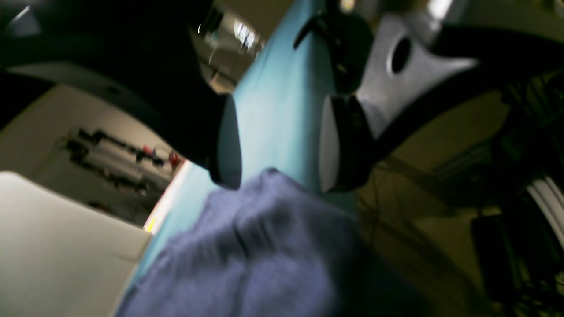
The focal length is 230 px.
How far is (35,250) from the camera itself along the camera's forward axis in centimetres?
55.2

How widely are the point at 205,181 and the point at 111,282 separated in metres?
0.431

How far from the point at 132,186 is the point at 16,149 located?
1.868m

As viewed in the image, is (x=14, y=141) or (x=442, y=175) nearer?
(x=442, y=175)

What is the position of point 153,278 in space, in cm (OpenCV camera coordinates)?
(-17.2, 16.3, 32.3)

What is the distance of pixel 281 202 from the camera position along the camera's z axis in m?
0.129

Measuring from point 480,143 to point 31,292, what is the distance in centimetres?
132.3

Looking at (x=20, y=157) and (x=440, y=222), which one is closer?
(x=440, y=222)

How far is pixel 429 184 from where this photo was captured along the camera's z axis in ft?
2.937

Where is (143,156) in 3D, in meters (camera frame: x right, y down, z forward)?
(-0.998, -0.022, 1.723)

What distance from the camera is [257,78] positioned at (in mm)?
585

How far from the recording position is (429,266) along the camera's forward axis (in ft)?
2.488

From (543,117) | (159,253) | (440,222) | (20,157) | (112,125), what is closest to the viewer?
(159,253)

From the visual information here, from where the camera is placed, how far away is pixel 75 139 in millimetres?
1513

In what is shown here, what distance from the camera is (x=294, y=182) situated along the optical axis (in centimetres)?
13.7

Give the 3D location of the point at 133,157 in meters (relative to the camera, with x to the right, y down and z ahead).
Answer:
(-1.046, -0.008, 1.684)

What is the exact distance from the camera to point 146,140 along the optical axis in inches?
131.74

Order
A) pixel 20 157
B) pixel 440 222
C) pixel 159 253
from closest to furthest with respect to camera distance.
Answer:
pixel 159 253 < pixel 440 222 < pixel 20 157

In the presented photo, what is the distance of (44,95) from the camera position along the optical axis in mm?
2779

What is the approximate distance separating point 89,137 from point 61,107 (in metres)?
1.932

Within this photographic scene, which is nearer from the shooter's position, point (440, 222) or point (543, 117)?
point (543, 117)

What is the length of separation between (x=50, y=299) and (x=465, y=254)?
1088 mm

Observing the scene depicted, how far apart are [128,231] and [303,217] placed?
2.561ft
